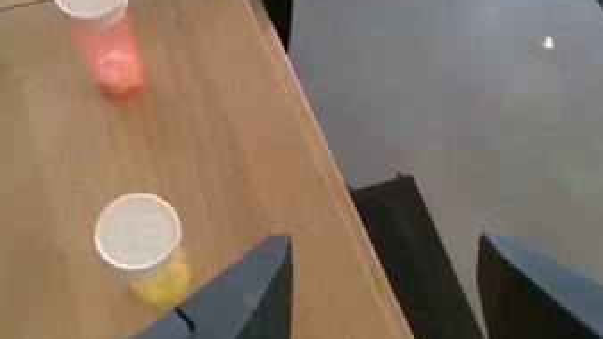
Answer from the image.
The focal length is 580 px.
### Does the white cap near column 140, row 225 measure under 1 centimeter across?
no

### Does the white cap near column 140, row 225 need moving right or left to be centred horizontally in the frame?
right

